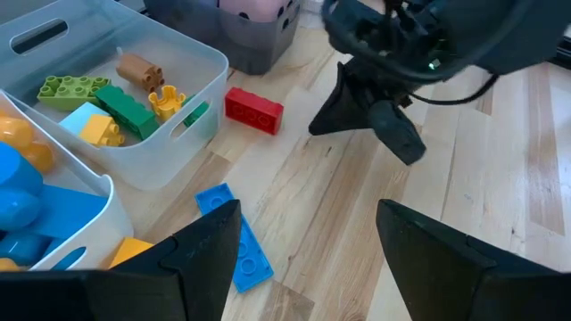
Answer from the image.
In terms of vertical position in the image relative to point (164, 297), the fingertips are further up.
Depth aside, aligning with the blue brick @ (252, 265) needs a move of 4.1 cm left and 11.1 cm down.
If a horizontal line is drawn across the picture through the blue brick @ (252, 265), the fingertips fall above it.
